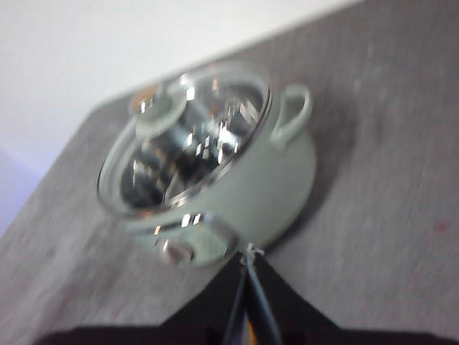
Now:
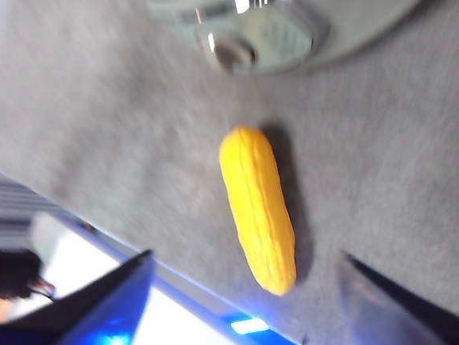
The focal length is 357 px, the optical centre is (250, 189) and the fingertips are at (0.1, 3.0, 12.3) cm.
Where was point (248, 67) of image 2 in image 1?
[188, 261]
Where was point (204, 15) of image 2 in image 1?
[162, 229]
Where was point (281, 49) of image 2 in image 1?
[209, 250]
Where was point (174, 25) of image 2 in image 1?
[142, 235]
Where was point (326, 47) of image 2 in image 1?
[238, 249]
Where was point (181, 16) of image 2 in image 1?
[147, 230]
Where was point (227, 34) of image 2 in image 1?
[176, 240]
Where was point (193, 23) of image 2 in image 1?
[154, 234]
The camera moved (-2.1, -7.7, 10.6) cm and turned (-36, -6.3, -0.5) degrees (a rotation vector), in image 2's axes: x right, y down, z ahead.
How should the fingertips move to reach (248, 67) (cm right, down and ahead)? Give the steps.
Match in image 1: (188, 261)
Lens distortion: small
With the camera's turn undone = (188, 261) rotated by (36, 6.3, 0.5) degrees = (226, 25)
Parallax in y = 25 - 67 = -42 px
Pixels from centre = 25 - 189 = -164 px
Depth = (focal length * move down - pixels from centre * move ahead) / parallax = (357 * (-7.7) - (-164) * 10.6) / (-42) = (-2748.9 - (-1738.4)) / (-42) = -1010.5 / (-42) = 24.1 cm
Right of the camera = (x - centre x) * depth / focal length = (248 - 250) * 24.1 / 357 = -0.1 cm
Down from the camera = (y - centre y) * depth / focal length = (67 - 189) * 24.1 / 357 = -8.2 cm
Offset = (right, down, depth) - fingertips = (-0.1, -8.2, 24.1) - (0.1, 3.0, 12.3) = (-0.2, -11.2, 11.8) cm
Would the fingertips close on that exact spot? no
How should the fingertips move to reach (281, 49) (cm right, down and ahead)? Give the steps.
Match in image 1: (209, 250)
Lens distortion: small
With the camera's turn undone = (209, 250) rotated by (36, 6.3, 0.5) degrees = (248, 12)
Parallax in y = 12 - 49 = -37 px
Pixels from centre = 12 - 189 = -177 px
Depth = (focal length * move down - pixels from centre * move ahead) / parallax = (357 * (-7.7) - (-177) * 10.6) / (-37) = (-2748.9 - (-1876.2)) / (-37) = -872.7 / (-37) = 23.6 cm
Right of the camera = (x - centre x) * depth / focal length = (281 - 250) * 23.6 / 357 = 2.0 cm
Down from the camera = (y - centre y) * depth / focal length = (49 - 189) * 23.6 / 357 = -9.3 cm
Offset = (right, down, depth) - fingertips = (2.0, -9.3, 23.6) - (0.1, 3.0, 12.3) = (1.9, -12.3, 11.3) cm
Would the fingertips close on that exact spot? no
